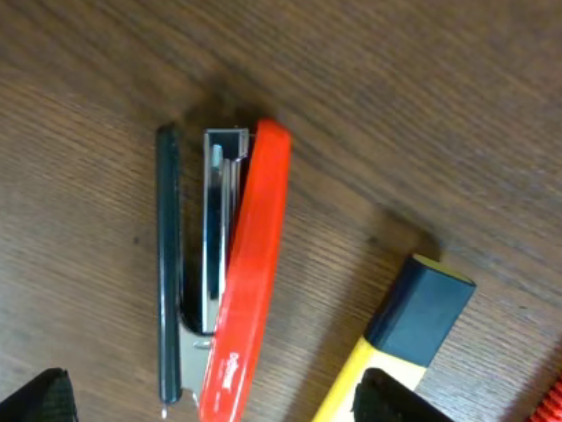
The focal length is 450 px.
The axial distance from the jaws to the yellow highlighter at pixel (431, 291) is 5.1 cm.
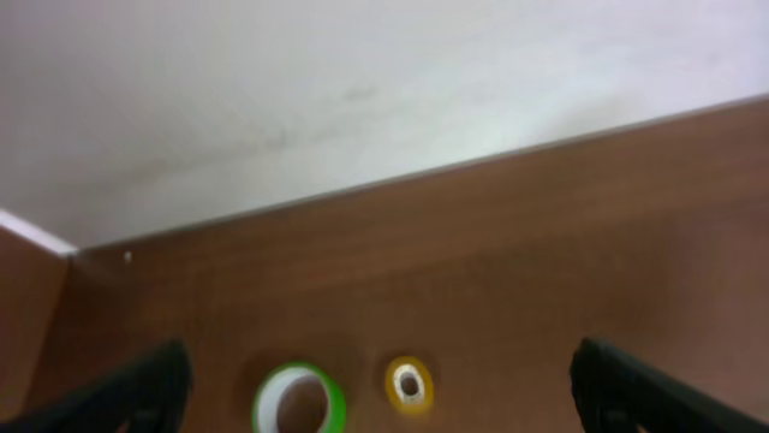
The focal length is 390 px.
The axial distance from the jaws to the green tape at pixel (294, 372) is 23.9 cm.
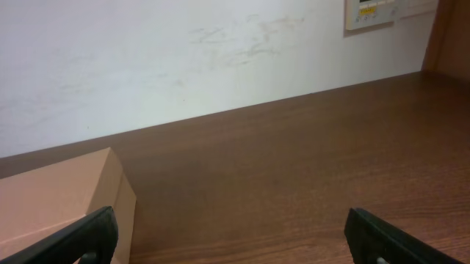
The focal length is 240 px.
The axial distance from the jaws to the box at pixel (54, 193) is 13.6 cm.
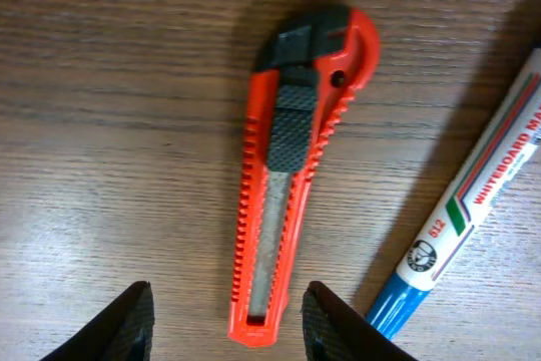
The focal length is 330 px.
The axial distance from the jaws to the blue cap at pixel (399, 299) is 3.1 cm.
